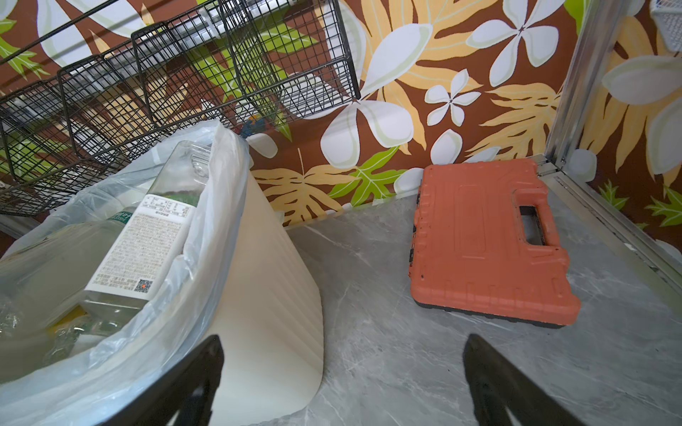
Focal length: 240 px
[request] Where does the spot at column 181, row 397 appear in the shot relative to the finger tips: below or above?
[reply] Below.
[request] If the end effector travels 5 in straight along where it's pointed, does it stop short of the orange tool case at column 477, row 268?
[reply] Yes.
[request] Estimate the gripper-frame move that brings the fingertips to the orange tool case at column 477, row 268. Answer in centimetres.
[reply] 18.7 cm right, 12.4 cm down, 20.1 cm forward.
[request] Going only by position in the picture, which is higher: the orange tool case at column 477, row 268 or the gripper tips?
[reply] The orange tool case at column 477, row 268.
